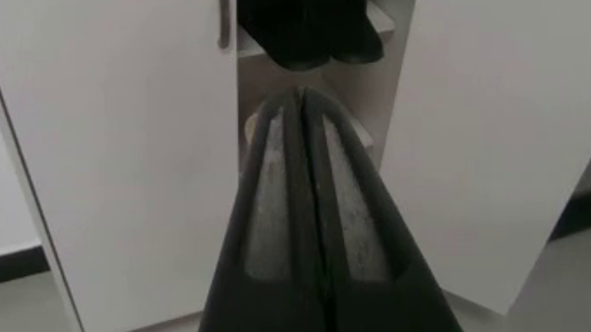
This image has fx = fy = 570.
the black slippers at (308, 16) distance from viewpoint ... 0.64 metres
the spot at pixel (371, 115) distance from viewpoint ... 0.78 metres
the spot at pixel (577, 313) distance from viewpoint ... 1.02 metres
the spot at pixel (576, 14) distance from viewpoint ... 0.54 metres
